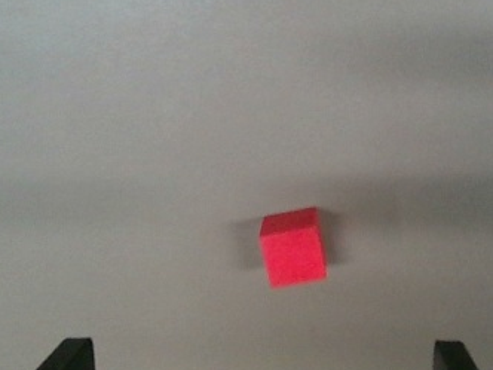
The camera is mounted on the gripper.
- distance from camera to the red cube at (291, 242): 33 cm
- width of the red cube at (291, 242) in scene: 3 cm
